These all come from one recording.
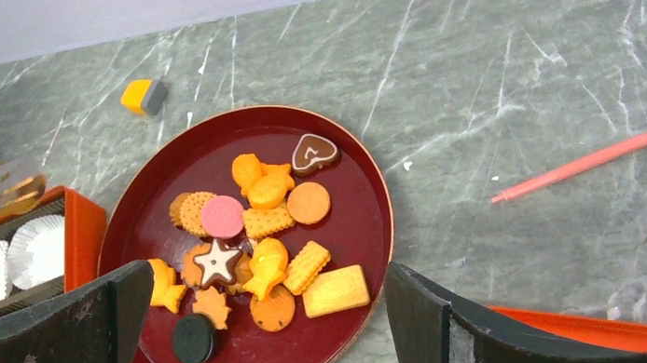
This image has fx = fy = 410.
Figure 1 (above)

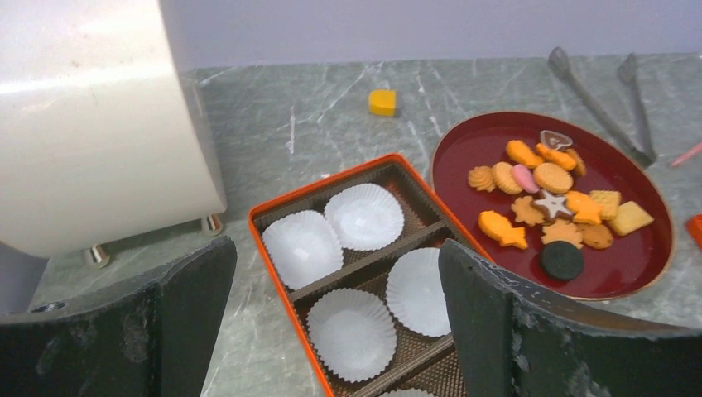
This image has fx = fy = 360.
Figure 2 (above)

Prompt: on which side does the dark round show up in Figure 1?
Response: left

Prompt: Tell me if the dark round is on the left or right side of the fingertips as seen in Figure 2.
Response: right

